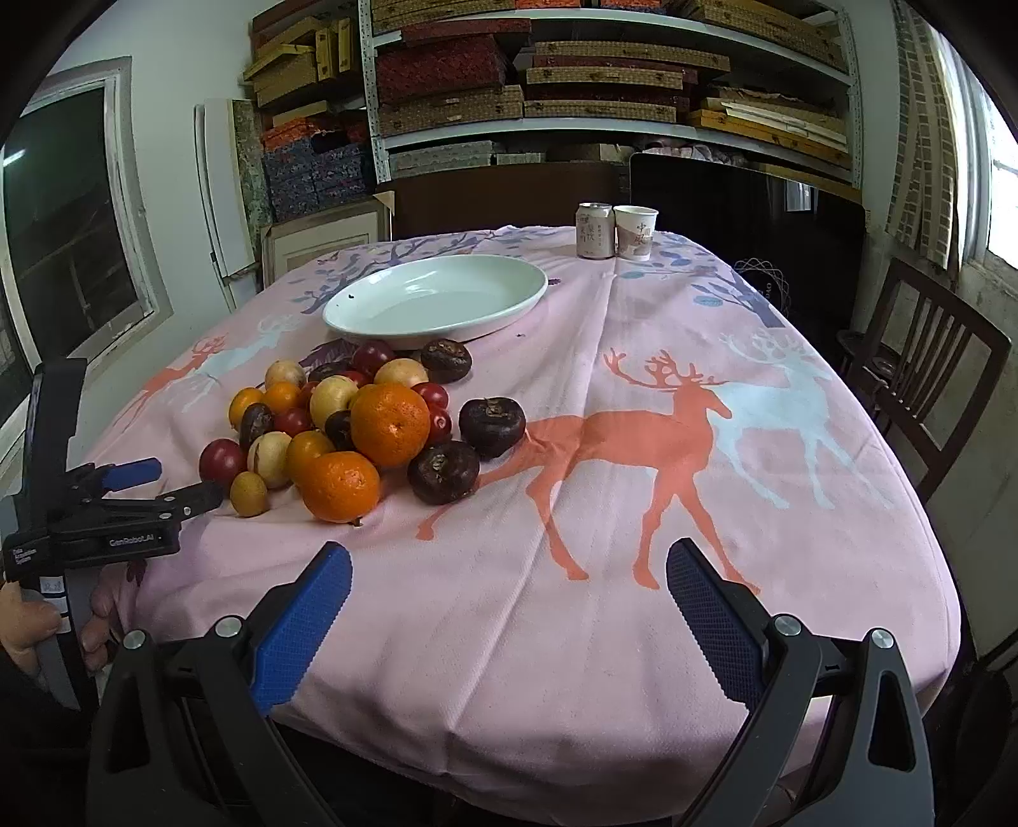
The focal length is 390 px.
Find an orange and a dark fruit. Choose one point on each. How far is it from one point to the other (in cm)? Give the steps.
Orange: pixel (341, 486), depth ~ 19.0 cm
Dark fruit: pixel (443, 472), depth ~ 21.7 cm
Gap across the image ~ 5.1 cm
Depth gap = 21.7 - 19.0 = 2.7 cm
Straight-line distance = sqrt(gap across the image**2 + depth gap**2) = sqrt(5.1**2 + 2.7**2) = 5.8 cm
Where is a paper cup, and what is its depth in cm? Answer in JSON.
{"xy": [634, 222], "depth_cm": 52.4}
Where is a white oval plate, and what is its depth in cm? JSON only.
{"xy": [408, 305], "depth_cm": 45.3}
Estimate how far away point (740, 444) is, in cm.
23.4
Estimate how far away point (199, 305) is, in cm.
112.2
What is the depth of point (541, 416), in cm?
27.4
